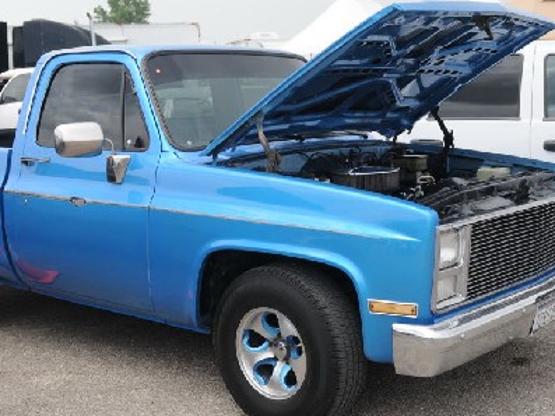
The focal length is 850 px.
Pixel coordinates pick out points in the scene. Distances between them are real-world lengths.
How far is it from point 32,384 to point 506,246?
2.74 m

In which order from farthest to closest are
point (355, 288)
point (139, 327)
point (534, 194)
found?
point (139, 327), point (534, 194), point (355, 288)

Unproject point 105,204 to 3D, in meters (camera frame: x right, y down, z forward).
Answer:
(-0.93, -0.02, 4.60)

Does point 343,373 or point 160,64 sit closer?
point 343,373

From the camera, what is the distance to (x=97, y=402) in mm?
4542

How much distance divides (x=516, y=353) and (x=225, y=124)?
7.41 feet

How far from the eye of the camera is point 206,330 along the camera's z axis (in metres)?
4.48

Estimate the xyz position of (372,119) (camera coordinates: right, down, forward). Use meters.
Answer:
(0.60, -0.56, 5.42)

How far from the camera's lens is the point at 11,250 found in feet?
17.0

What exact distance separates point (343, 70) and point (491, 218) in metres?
1.19

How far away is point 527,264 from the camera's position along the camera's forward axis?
4328mm

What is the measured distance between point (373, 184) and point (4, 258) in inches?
93.9

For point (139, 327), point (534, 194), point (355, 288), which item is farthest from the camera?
point (139, 327)

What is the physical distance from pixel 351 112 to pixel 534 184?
45.8 inches

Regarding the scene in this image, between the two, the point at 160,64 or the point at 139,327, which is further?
the point at 139,327

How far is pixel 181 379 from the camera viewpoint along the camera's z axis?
16.0 feet

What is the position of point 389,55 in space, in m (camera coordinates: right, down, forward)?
(0.60, -0.82, 4.62)

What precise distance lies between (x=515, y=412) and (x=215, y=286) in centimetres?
165

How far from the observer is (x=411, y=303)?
3631mm

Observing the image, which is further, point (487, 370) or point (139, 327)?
point (139, 327)

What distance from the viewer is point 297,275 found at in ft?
13.0

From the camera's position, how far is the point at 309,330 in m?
3.85

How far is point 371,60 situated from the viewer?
4.62 meters
